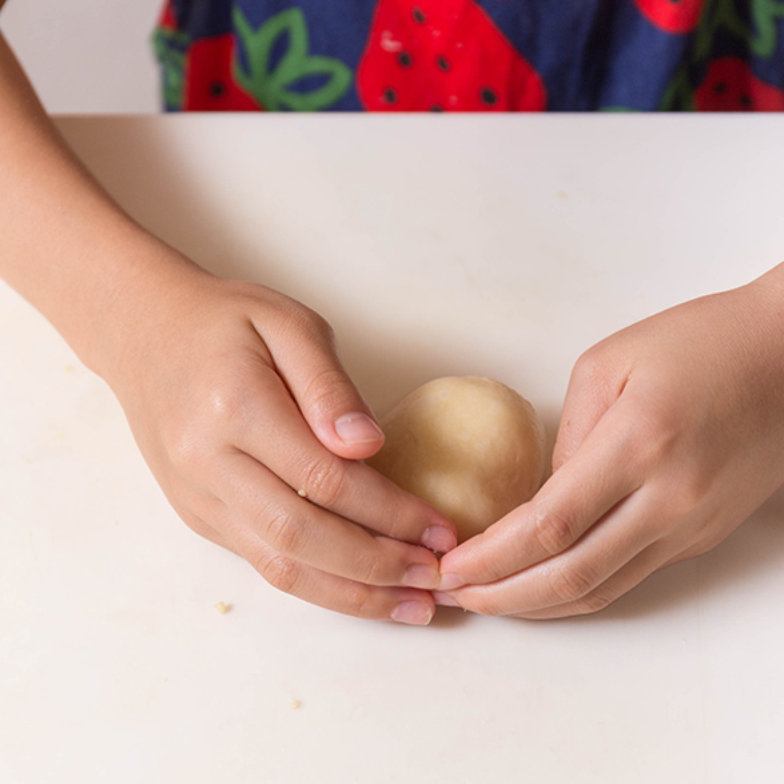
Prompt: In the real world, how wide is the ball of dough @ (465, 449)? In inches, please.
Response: approx. 2.0 in

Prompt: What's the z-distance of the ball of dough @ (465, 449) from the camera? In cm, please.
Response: approx. 41.2 cm

